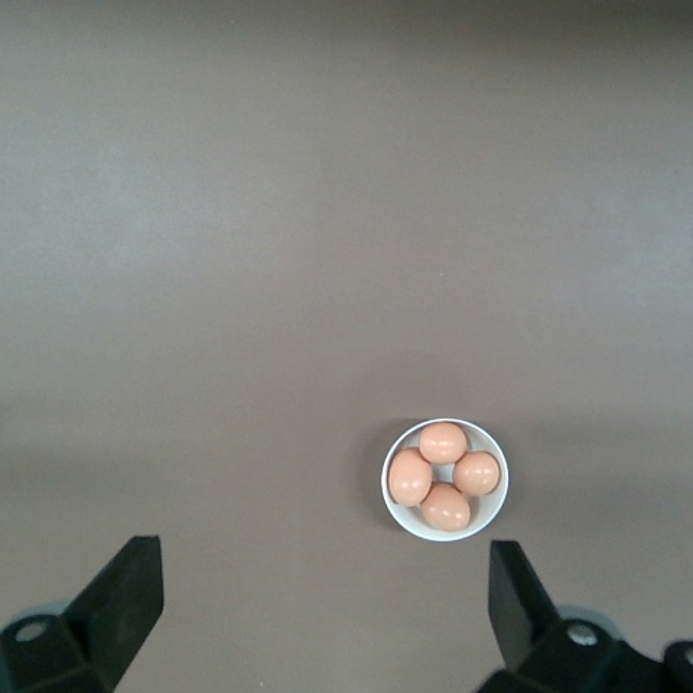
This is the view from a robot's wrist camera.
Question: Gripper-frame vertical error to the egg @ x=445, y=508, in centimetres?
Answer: down by 12.5

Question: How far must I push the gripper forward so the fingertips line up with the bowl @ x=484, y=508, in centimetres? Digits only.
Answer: 35.2

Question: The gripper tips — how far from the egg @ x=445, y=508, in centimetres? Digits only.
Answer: 36.5

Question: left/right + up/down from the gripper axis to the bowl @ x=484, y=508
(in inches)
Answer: right by 4.9 / down by 5.3

